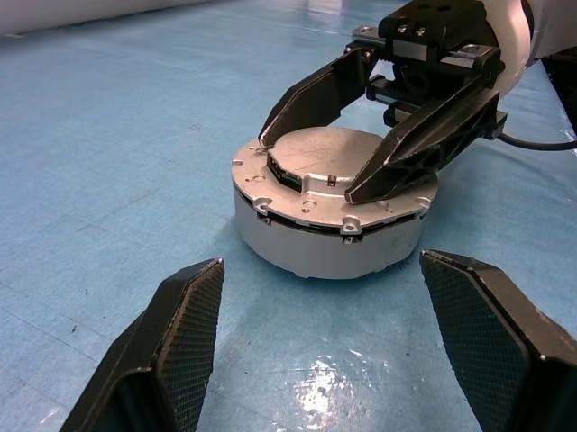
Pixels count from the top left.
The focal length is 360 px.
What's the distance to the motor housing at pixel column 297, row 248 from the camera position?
13.3 cm

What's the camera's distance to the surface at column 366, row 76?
18.3 cm

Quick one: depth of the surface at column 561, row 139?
26.8 cm

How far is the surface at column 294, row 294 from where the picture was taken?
14.3 cm

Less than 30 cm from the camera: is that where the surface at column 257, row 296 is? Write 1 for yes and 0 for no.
1

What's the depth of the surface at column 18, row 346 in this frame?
12.1 cm

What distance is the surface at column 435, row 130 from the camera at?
13.2 cm

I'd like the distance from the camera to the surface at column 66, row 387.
11.2 cm

